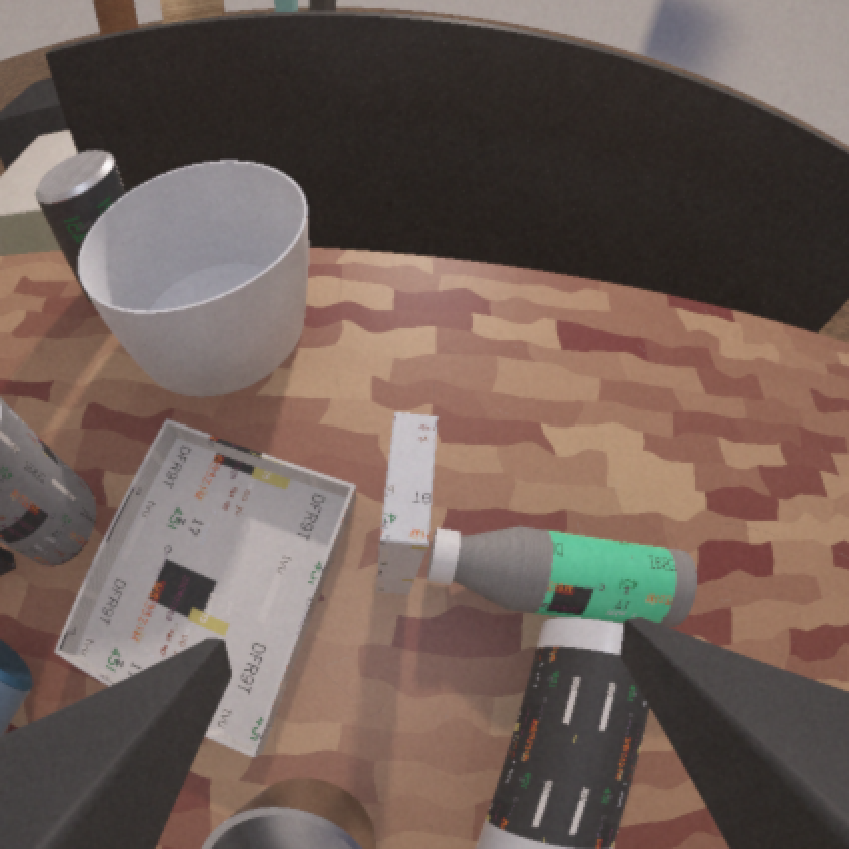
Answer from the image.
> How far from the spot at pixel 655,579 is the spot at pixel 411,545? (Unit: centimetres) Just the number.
14.9
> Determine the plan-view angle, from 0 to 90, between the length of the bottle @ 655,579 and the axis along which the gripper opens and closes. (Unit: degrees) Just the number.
12
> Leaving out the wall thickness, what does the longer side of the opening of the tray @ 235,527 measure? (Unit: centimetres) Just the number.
15.9
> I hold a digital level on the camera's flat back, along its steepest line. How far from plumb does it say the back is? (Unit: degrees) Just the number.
60
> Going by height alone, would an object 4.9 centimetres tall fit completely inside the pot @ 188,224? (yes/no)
yes
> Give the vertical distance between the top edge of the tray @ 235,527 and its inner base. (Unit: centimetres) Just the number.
2.0
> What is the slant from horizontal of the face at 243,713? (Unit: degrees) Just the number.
0
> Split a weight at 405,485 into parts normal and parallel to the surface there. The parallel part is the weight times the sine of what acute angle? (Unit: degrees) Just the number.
0
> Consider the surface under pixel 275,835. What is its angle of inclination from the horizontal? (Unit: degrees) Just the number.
0
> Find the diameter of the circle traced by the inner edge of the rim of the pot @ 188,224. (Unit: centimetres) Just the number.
15.2
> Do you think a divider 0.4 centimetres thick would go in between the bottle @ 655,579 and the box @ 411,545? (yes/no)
yes
